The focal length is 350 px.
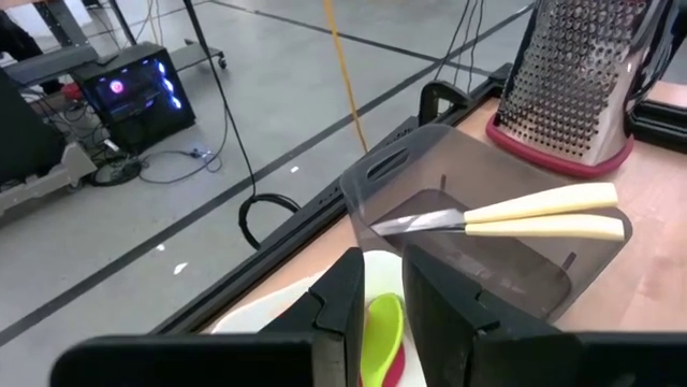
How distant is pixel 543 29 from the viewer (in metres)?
0.35

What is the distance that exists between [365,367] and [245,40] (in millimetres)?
3699

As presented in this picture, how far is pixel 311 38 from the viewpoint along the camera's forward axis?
10.663 feet

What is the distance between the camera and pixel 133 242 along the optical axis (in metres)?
1.59

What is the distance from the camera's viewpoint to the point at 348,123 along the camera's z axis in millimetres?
2145

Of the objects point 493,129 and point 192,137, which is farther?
point 192,137

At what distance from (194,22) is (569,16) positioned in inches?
130.06

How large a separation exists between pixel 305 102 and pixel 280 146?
0.50 m

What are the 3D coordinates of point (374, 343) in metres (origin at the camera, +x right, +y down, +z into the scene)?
(0.019, 0.102, 0.242)

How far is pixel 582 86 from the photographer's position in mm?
342

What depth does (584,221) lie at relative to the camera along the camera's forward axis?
251mm

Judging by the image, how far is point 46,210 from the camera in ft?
6.01

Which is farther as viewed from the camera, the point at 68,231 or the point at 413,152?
the point at 68,231

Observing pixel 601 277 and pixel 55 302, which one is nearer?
pixel 601 277

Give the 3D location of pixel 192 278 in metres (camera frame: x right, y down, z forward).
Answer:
(-0.626, 0.333, 1.411)

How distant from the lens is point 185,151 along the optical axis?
6.916 feet

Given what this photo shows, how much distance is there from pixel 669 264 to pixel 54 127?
2.56 metres
